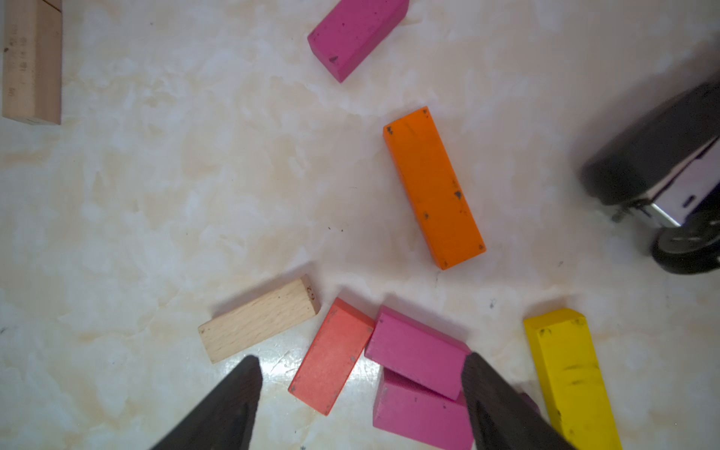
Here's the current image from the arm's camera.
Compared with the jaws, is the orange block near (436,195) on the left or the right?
Right
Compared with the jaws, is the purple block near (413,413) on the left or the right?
Right
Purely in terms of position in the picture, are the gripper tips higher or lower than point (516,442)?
Higher
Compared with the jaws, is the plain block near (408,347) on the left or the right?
Right
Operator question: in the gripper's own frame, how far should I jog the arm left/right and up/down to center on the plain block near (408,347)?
Right 3.1 cm and down 4.4 cm
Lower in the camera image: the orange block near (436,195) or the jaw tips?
The jaw tips
